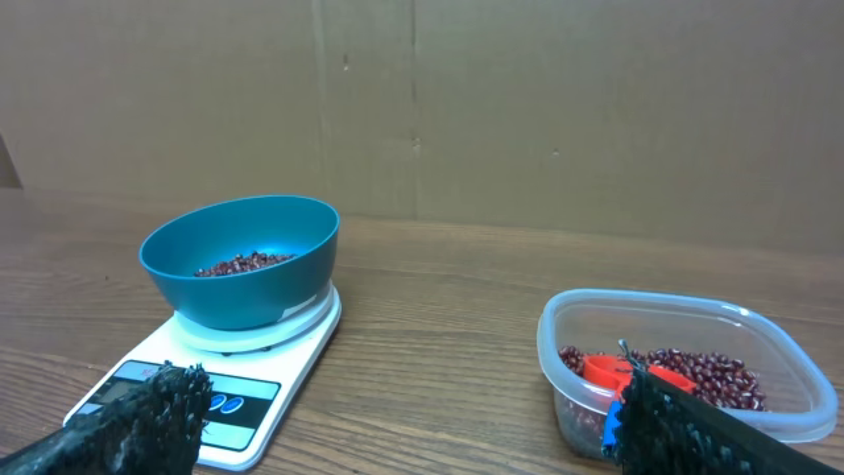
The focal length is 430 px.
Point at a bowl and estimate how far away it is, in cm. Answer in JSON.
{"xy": [273, 224], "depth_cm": 45.6}
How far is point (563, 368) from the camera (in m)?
0.257
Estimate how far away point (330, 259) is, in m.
0.375
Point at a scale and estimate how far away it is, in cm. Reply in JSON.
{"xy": [259, 360], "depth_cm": 34.1}
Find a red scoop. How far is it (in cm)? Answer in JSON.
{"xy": [608, 371], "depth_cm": 27.7}
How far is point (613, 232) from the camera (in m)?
0.586
